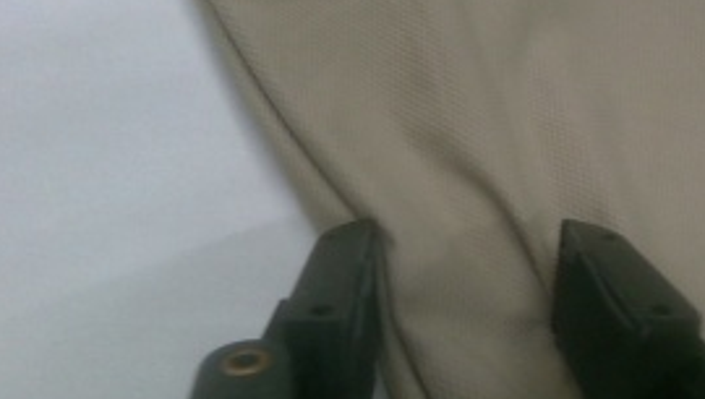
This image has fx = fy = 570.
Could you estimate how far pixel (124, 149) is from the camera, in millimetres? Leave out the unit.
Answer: 116
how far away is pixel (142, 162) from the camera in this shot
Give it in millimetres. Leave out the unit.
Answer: 115
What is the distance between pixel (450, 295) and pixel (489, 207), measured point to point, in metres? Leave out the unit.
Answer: 0.017
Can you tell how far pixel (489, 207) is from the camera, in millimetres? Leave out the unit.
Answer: 96
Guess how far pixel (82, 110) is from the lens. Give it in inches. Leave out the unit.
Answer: 4.7
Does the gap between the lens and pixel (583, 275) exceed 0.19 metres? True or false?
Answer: False
